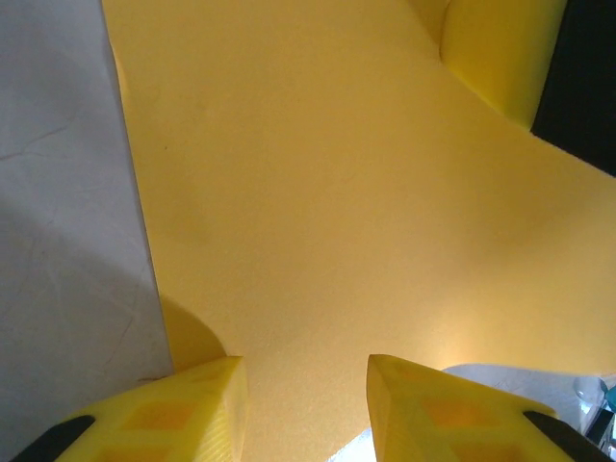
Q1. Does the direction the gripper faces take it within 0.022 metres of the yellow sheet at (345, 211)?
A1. No.

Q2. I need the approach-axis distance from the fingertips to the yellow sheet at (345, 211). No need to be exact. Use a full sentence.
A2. Depth-wise, along the approach, the yellow sheet at (345, 211) lies in front of the fingers by 0.03 metres.

